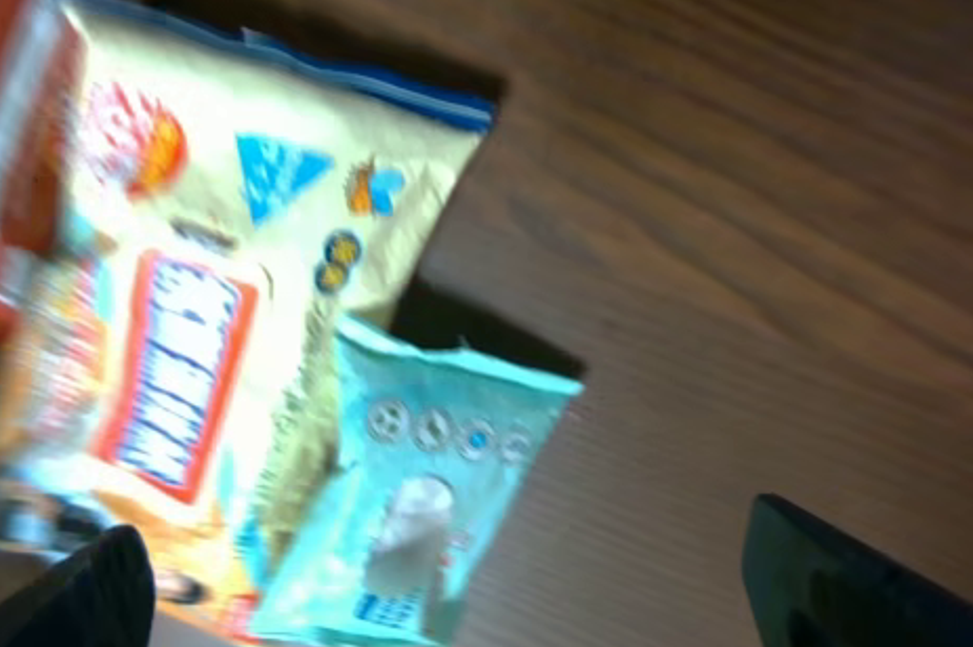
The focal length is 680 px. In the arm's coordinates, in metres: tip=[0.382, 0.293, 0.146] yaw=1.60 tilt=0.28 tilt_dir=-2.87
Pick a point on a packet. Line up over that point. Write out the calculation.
Packet: pixel (450, 412)
Where the gripper would land: (458, 365)
Offset right in the picture: about -0.002 m
Offset up in the picture: about -0.015 m
Picture right, in the arm's axes = (cos(yaw), sin(yaw)) = (cos(1.60), sin(1.60)) = (-0.029, 1.000)
Picture up, in the arm's axes = (-sin(yaw), cos(yaw)) = (-1.000, -0.029)
Move = offset right * picture right + offset up * picture up = -0.002 * (-0.029, 1.000) + (-0.015) * (-1.000, -0.029) = (0.015, -0.002) m
Target = tip + move = (0.382, 0.293) + (0.015, -0.002) = (0.397, 0.291) m
Distance to move = sqrt(0.015^2 + (-0.002)^2) = 0.015 m
Lined up before moving (within 0.02 m)? 0.015 < 0.02, so yes
